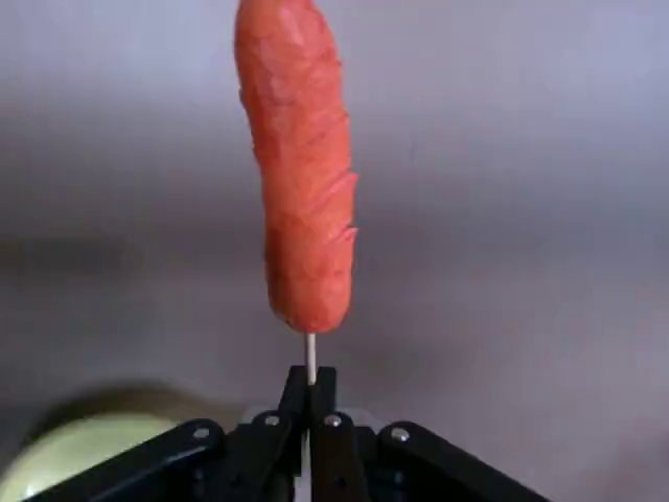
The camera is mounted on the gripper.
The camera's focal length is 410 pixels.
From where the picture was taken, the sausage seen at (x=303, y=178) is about 11cm away.
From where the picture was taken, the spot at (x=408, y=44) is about 29cm away.
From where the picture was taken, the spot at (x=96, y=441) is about 30cm away.
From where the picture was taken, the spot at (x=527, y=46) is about 30cm away.
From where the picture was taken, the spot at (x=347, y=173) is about 12cm away.
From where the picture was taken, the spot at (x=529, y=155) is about 31cm away.
